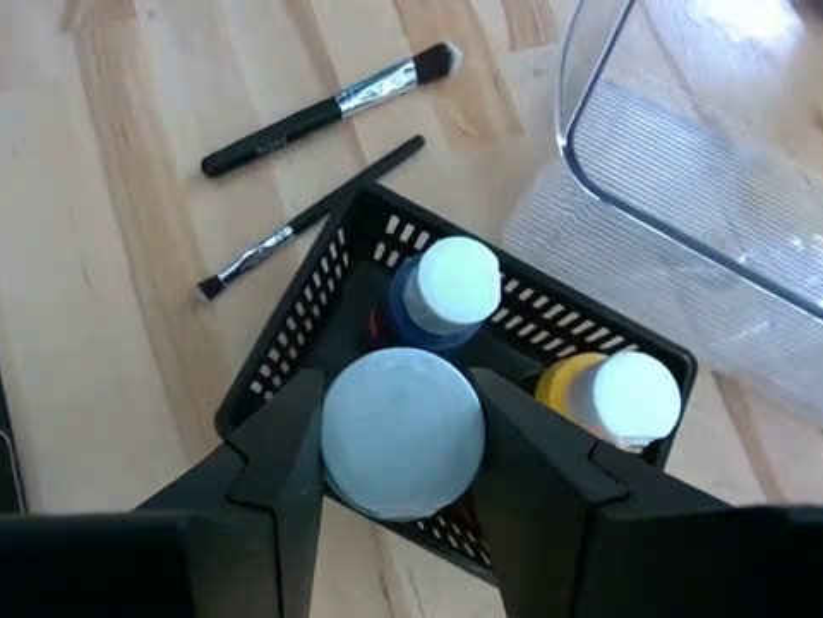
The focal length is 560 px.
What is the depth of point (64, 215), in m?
0.260
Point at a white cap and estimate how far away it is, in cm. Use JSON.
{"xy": [402, 419], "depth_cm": 9.0}
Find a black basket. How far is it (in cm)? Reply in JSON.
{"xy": [547, 325], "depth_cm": 24.1}
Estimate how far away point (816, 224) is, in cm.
29.8
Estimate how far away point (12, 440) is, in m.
0.235
